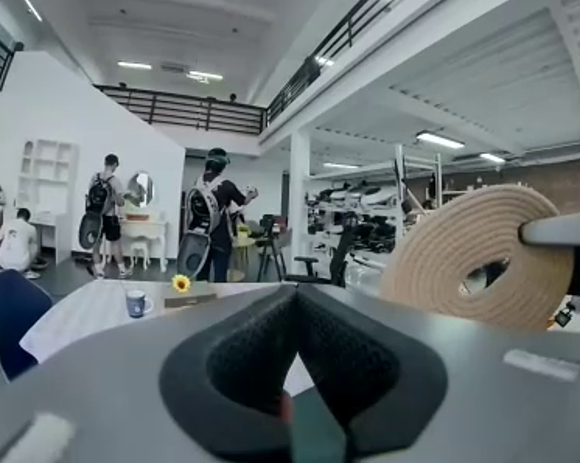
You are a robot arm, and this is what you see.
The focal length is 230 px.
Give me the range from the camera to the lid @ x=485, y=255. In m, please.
0.21
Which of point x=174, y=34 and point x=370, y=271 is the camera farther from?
point x=174, y=34
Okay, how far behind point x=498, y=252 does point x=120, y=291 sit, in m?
0.86
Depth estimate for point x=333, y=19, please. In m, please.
3.45
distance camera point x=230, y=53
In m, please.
6.05
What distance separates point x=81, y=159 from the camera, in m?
3.04
